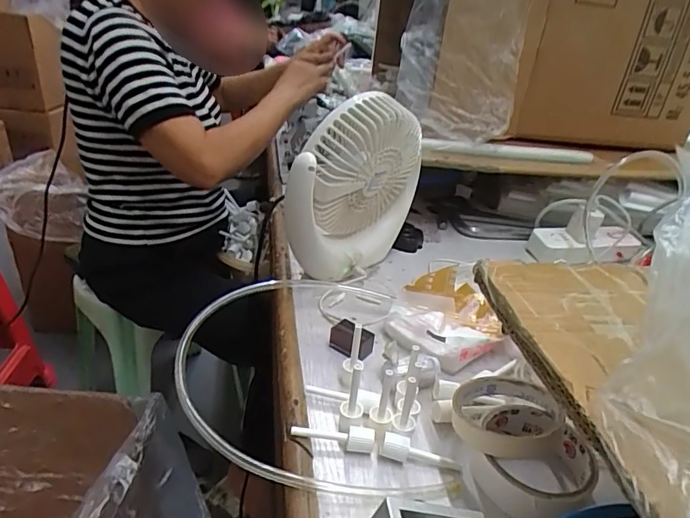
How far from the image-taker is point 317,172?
1.712 feet

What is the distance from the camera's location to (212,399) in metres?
1.289

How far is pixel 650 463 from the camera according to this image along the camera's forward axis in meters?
0.201

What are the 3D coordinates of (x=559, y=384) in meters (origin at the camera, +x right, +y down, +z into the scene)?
(0.113, 0.066, 0.260)

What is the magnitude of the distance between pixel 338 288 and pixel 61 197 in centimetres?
105.9

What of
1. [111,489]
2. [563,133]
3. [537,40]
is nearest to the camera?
[111,489]

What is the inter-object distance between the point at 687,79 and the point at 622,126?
0.107 m

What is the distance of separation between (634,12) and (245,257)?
75.8cm

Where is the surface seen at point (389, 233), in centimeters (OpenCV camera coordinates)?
(5.7, -3.2, 63.8)

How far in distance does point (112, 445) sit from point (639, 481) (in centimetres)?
78.4

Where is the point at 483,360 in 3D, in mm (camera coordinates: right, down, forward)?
(140, 102, 501)

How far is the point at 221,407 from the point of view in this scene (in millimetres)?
1294

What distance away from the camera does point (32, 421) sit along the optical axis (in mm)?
756

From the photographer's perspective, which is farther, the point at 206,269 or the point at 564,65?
the point at 206,269

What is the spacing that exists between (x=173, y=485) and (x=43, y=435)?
0.221 meters

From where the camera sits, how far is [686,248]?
0.216m

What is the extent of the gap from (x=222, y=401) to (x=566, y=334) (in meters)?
1.132

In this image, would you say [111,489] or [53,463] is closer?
[111,489]

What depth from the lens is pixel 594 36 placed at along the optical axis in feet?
2.340

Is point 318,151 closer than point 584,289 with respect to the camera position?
No

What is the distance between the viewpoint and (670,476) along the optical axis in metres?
0.190

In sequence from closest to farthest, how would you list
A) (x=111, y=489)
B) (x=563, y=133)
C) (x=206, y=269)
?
(x=111, y=489), (x=563, y=133), (x=206, y=269)

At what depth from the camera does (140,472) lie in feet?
2.123
